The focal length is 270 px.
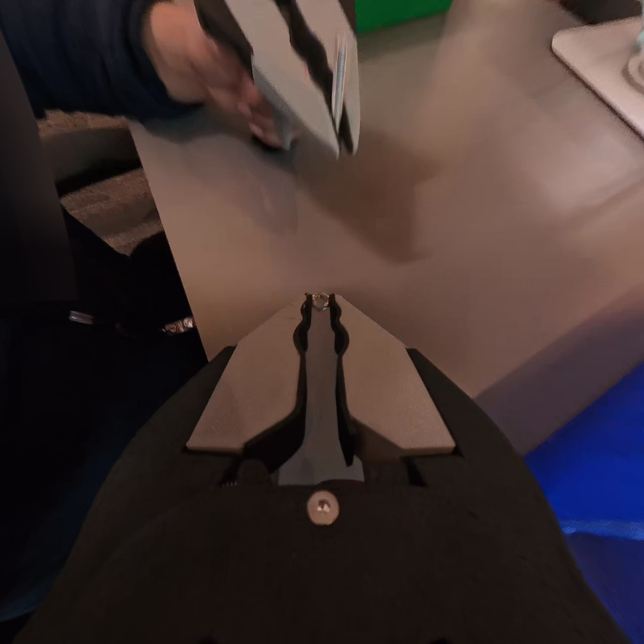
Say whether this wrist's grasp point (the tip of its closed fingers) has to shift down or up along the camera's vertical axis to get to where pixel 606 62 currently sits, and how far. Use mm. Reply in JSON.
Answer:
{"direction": "up", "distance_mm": 292}

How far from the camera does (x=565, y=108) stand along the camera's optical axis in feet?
0.968

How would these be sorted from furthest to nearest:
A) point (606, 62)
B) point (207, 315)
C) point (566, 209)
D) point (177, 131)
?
point (606, 62) > point (177, 131) > point (566, 209) > point (207, 315)

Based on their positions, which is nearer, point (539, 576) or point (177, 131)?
point (539, 576)

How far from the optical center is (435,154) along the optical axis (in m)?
0.269

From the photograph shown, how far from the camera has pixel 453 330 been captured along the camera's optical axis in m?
0.205

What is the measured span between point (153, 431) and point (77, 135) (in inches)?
18.78

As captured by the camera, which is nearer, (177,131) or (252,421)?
(252,421)

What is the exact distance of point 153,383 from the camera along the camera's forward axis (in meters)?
0.258

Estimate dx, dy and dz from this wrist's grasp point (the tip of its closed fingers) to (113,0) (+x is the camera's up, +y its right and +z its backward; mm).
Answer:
(240, -164, -61)

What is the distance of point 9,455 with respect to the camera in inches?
6.71

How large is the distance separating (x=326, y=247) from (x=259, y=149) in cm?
13.1

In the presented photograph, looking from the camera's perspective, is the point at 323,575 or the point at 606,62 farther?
the point at 606,62

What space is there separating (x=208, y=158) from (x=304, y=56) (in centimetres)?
14.0

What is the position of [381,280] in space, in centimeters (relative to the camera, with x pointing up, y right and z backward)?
(3.3, 4.8, -21.9)

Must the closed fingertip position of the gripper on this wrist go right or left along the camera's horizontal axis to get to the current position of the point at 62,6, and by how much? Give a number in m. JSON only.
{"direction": "left", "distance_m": 0.214}

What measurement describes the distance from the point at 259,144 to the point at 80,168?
250 mm

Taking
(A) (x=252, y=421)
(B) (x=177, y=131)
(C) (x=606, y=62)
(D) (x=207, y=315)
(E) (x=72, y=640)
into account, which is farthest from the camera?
(C) (x=606, y=62)

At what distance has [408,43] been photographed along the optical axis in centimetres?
33.5

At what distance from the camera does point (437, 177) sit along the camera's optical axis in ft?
0.847

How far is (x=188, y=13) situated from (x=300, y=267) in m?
0.213

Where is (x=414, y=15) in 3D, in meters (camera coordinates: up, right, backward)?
(0.394, 0.118, -0.347)

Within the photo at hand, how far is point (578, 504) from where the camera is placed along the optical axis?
0.102 metres

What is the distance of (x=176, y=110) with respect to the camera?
0.274 m

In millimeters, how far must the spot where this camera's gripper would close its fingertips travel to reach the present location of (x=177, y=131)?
262

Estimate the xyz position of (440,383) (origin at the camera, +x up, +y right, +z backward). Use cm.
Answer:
(-1.9, 3.6, -8.2)

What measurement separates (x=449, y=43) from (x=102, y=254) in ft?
1.555
